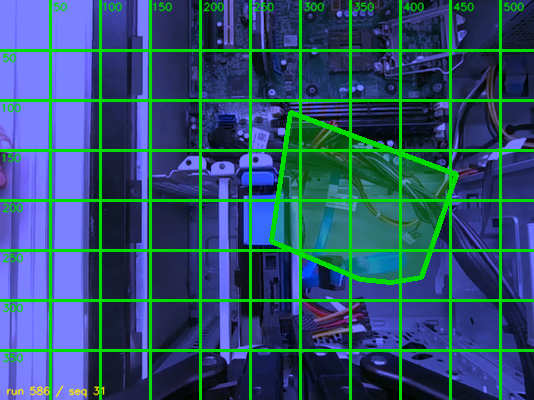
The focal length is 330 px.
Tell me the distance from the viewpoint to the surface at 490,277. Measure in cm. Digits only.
19.4

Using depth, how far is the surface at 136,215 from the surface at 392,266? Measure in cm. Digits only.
14.6

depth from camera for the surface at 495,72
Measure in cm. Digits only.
29.6

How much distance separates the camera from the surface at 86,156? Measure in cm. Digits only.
34.7

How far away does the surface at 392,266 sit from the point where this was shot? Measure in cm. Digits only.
19.6

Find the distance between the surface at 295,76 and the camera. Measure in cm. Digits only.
32.0

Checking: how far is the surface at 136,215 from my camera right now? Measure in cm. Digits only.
16.6

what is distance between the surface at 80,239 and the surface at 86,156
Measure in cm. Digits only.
8.7

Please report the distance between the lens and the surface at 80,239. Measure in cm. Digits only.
34.3

